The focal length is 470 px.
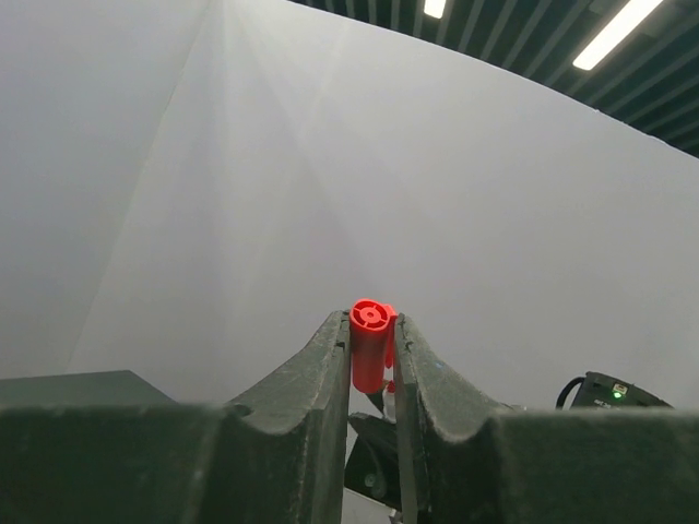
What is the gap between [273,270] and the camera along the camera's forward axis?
0.78 meters

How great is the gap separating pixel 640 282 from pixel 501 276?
9.06 inches

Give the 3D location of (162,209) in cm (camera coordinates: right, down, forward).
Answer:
(-30.8, -8.7, 79.8)

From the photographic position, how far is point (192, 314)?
0.79 m

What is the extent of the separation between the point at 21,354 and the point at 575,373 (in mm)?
828

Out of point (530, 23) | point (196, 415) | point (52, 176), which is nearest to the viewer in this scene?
point (196, 415)

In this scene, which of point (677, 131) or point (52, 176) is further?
point (677, 131)

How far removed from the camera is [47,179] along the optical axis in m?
0.63

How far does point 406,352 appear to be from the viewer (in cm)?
10.6

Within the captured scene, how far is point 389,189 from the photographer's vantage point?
76.5 centimetres

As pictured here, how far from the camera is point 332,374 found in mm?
94

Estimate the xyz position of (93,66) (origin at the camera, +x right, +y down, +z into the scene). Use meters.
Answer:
(-0.337, -0.259, 0.641)

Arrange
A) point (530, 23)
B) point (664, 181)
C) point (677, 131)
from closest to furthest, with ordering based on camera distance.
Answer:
point (664, 181), point (530, 23), point (677, 131)

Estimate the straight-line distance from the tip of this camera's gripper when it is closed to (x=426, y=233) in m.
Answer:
0.62

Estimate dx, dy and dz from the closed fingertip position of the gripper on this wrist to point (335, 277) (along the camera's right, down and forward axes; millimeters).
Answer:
(-27, 7, 617)

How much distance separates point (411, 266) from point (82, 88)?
1.710 ft

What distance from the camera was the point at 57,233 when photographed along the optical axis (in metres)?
0.68

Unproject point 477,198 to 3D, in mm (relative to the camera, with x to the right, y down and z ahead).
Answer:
(209, -103, 754)

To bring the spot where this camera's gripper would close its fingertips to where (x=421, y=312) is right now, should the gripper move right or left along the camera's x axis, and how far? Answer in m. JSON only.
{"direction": "right", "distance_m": 0.109}

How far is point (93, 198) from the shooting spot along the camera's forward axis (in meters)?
0.72

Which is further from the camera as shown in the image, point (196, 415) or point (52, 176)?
point (52, 176)

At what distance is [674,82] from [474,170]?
283.5 cm

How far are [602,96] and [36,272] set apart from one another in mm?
3572

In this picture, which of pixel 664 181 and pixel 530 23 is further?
pixel 530 23

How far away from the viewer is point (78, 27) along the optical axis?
0.60m

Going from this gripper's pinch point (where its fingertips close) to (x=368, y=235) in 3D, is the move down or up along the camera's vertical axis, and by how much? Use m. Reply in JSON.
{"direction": "up", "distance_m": 0.062}

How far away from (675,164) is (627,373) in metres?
0.35
